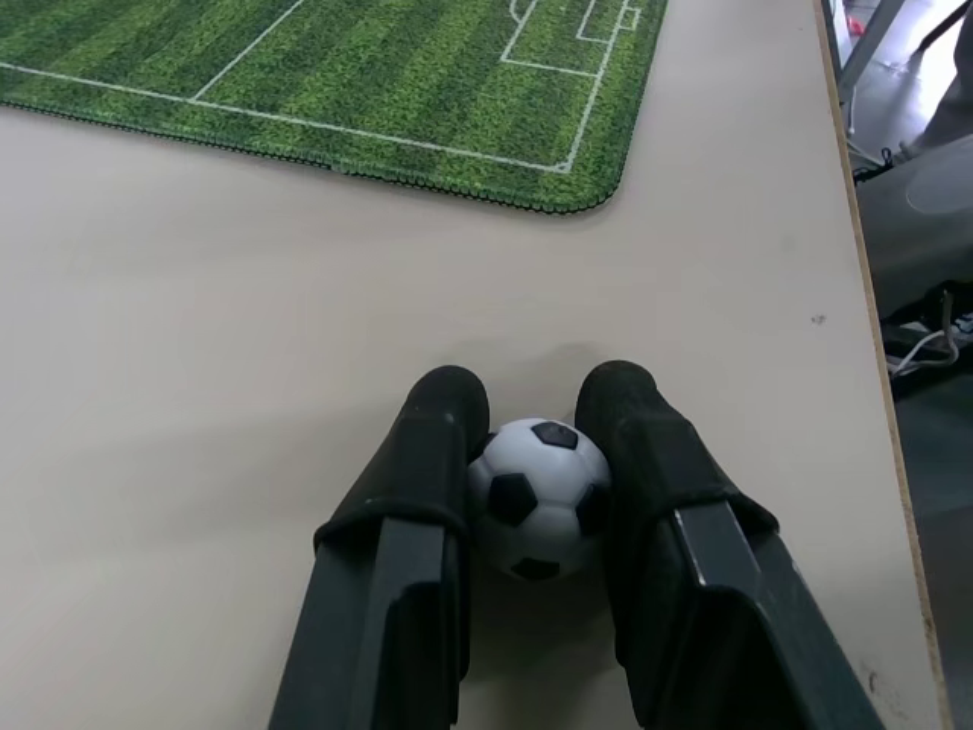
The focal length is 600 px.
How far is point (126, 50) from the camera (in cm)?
19.9
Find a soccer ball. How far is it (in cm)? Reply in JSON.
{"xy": [540, 496], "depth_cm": 7.5}
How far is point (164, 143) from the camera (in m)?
0.165
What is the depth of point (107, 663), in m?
0.086
